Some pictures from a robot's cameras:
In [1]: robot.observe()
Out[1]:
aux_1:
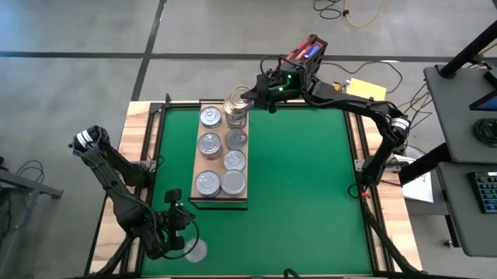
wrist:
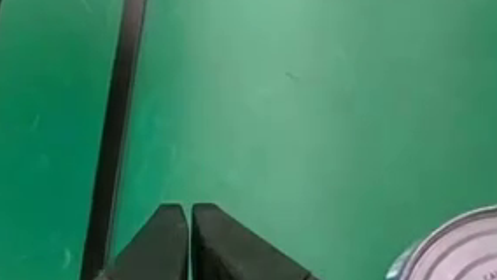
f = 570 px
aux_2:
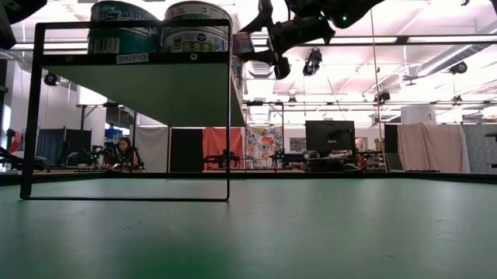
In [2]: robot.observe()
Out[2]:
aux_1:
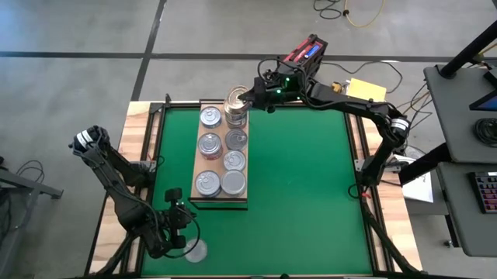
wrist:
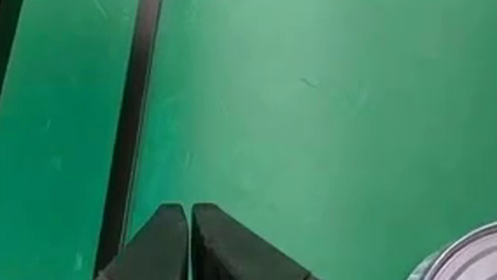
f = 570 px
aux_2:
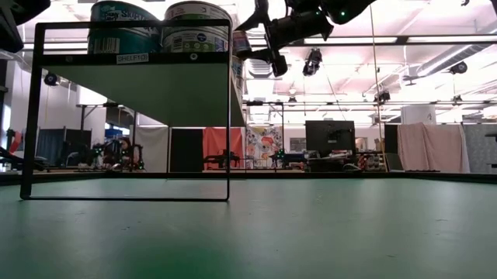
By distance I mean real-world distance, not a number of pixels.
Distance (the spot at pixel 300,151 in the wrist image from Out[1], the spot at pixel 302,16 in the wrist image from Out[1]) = 0.063 metres
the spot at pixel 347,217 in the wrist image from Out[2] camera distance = 0.239 metres
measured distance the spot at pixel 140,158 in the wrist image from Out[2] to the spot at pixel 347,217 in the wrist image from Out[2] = 0.088 metres
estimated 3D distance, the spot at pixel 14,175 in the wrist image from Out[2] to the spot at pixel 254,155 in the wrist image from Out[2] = 0.107 metres
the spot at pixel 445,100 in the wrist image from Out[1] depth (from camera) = 0.255 metres
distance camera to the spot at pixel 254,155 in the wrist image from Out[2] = 0.246 metres
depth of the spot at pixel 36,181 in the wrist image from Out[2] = 0.240 metres
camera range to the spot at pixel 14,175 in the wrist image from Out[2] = 0.241 metres
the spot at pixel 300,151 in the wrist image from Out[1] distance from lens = 0.247 metres
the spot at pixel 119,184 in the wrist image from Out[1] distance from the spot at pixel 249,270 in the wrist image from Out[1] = 0.174 metres
